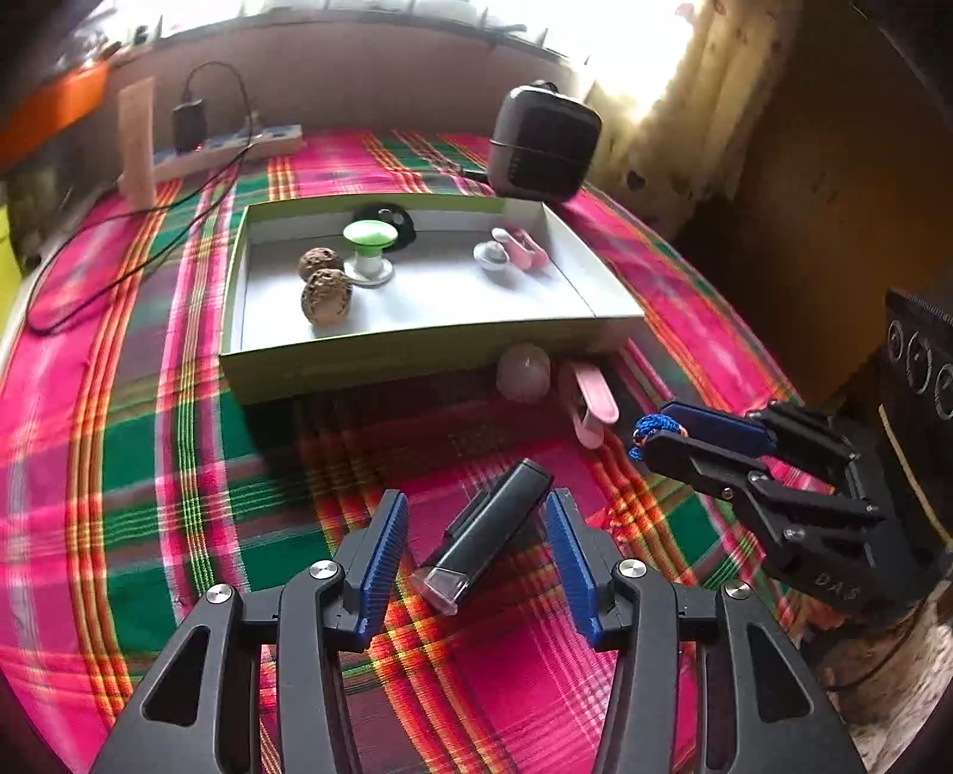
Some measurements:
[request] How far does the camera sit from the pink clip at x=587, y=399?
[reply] 17.6 cm.
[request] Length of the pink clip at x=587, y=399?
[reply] 4.4 cm.
